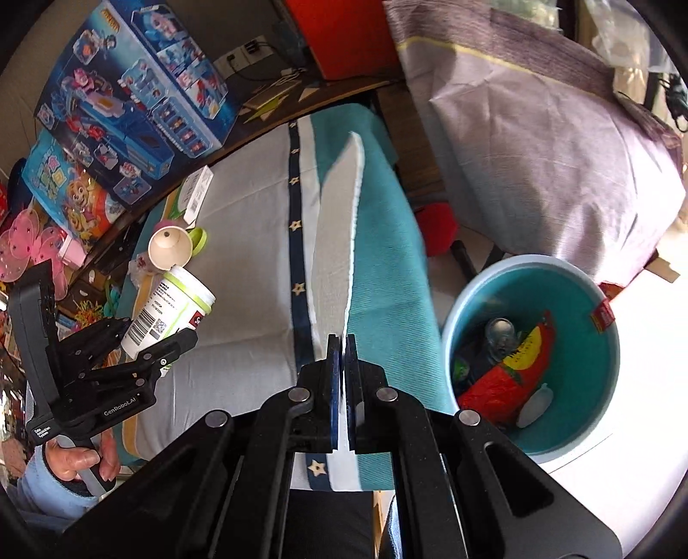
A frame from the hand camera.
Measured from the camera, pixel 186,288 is 18.2 cm away.
